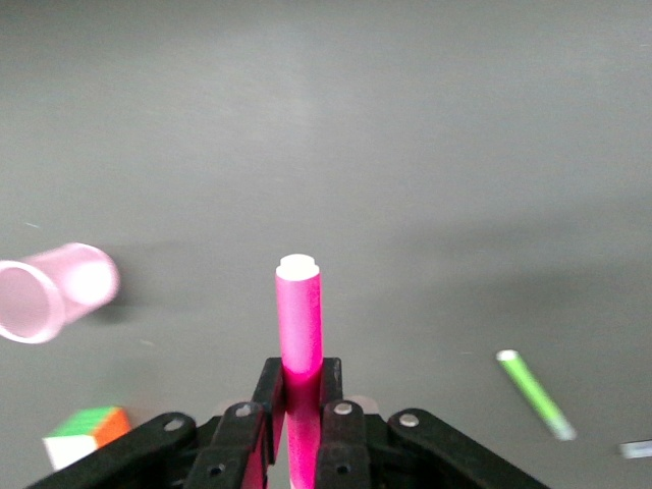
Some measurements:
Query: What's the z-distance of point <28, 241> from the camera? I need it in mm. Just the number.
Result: 497
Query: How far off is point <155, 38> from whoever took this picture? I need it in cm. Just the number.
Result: 42
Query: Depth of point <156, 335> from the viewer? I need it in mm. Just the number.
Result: 508
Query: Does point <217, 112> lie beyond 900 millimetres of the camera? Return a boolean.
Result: false
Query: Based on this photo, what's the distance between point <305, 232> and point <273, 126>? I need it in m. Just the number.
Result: 0.12
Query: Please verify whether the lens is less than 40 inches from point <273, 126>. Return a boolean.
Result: true
